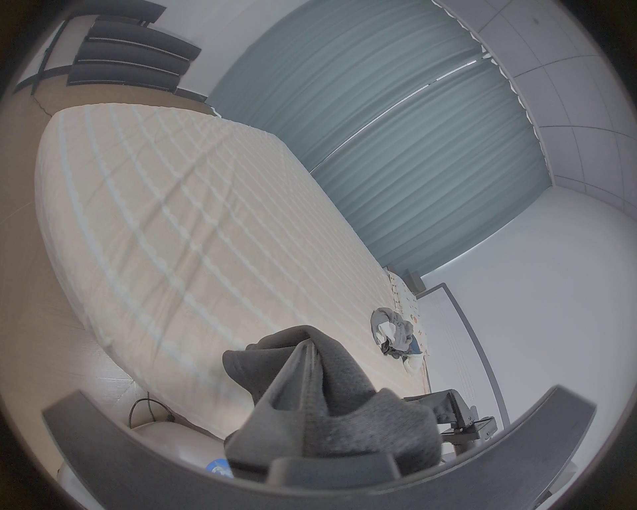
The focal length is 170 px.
What distance separates pixel [293, 146] from the camera? Use a full sentence.
The z-distance from the camera to pixel [293, 146] is 1.558 m.

What distance separates pixel [344, 242] from the camera? Use a full sentence.
The z-distance from the camera to pixel [344, 242] is 1.036 m.

What distance separates pixel [430, 295] from the camera? Use a full sentence.
The z-distance from the camera to pixel [430, 295] is 1.536 m.

What distance separates pixel [213, 273] from the camera? Use a full sentence.
The z-distance from the camera to pixel [213, 273] is 0.292 m.

What distance separates pixel [377, 192] from the camera? Use a full sentence.
The z-distance from the camera to pixel [377, 192] is 1.597 m.

What distance separates pixel [344, 340] from the camera? Use a full sentence.
The z-distance from the camera to pixel [344, 340] is 0.502 m.

Pixel [362, 361] closer than 0.37 m to the lens? True or false?
false

